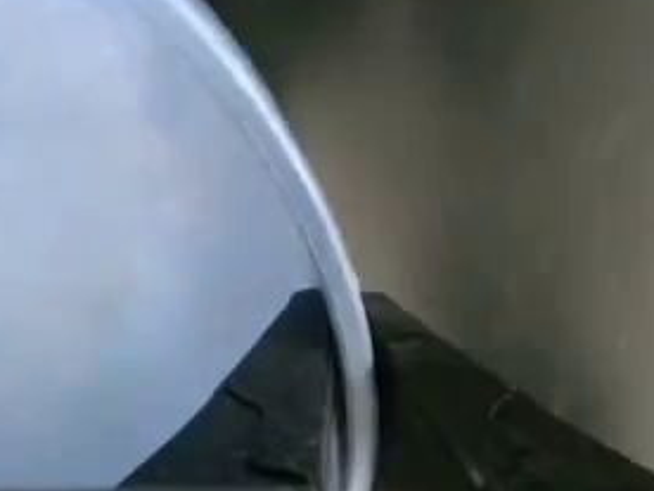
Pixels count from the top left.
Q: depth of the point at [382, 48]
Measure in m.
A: 0.167 m
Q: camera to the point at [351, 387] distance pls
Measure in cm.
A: 9.4 cm
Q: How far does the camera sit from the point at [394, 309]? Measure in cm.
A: 9.9 cm
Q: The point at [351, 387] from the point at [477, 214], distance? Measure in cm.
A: 10.2 cm
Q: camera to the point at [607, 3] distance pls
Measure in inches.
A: 6.5 in
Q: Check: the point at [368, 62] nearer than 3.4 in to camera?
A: No
